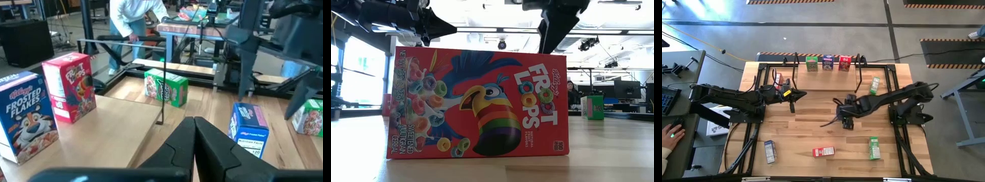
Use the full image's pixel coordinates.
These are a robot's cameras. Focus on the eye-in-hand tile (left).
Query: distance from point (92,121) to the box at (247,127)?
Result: Roughly 29.4 centimeters.
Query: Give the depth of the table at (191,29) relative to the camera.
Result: Roughly 166.4 centimeters.
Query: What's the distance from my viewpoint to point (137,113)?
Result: Roughly 45.7 centimeters.
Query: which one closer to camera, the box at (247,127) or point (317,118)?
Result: The box at (247,127).
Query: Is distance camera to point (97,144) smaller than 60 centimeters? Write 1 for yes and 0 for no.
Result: 1
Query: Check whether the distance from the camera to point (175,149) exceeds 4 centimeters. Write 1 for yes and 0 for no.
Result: 1
